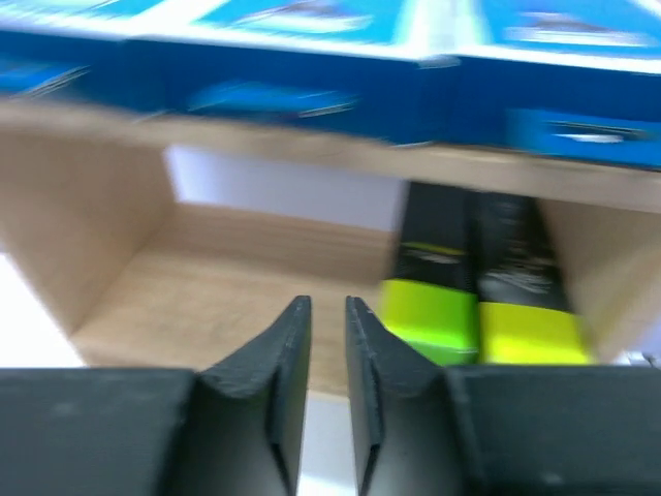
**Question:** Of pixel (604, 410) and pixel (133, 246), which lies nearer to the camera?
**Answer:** pixel (604, 410)

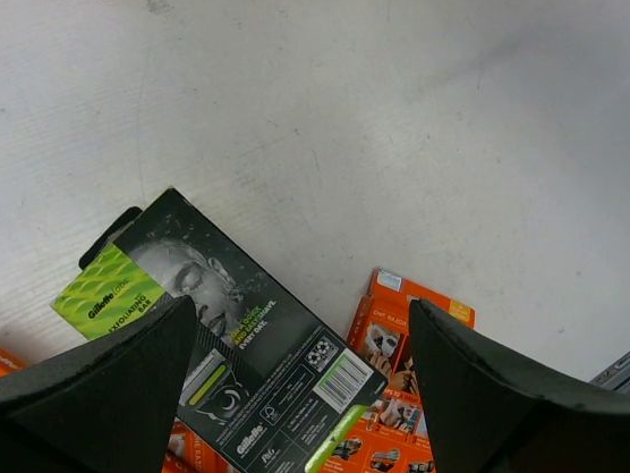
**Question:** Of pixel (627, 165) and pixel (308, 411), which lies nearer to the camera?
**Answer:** pixel (308, 411)

